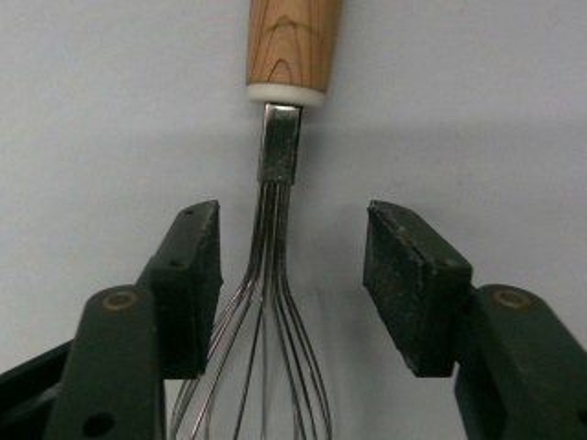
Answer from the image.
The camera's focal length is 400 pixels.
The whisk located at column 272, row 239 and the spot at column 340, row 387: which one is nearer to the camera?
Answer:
whisk located at column 272, row 239
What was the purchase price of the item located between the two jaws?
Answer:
The photo cannot show its price.
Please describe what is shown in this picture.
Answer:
A metal wire whisk with a wood-patterned handle lies on a pale surface between two dark gripper jaws.
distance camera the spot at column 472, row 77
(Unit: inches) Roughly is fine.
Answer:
4
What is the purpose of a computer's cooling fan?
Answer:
It moves air through the computer to carry heat away from its components.
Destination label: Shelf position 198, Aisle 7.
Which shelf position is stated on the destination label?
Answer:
The stated shelf position is 198.
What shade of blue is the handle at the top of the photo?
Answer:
The handle is brown, not blue.
